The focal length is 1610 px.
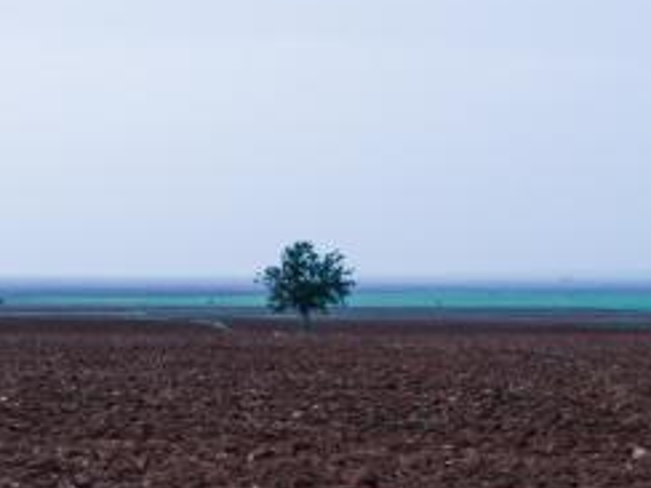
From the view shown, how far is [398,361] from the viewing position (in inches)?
1889

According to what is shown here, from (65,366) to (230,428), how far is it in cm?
1849

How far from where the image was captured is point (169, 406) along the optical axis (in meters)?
29.7

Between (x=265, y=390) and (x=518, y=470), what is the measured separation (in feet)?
46.4

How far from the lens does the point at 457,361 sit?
4970cm

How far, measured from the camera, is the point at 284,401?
31694 millimetres

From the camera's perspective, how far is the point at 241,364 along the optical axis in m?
46.5

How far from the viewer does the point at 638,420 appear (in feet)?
92.7

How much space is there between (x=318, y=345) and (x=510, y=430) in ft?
126

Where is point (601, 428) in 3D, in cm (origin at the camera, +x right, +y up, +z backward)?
(449, -300, -2689)

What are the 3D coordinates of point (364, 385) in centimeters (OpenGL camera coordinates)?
(84, -315, -3635)

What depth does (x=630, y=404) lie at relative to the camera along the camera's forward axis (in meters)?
31.9

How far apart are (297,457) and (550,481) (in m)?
3.81

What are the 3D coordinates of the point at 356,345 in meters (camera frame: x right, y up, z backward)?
(1.18, -4.03, -64.74)

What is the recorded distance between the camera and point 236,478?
19680 mm

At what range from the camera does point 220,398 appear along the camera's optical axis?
3214 cm
